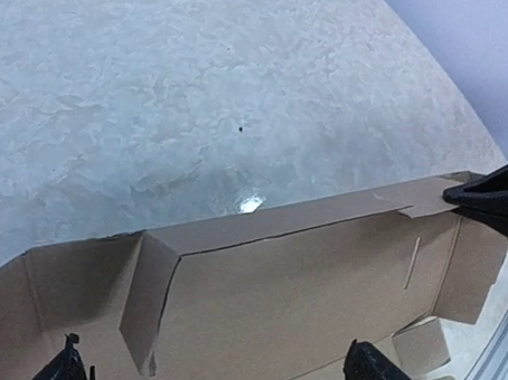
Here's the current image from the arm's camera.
Depth-wise, along the approach, the paper box seen at (278, 294) lies in front of the fingers by 5 in.
Compared with the jaws, the paper box seen at (278, 294) is off to the right.
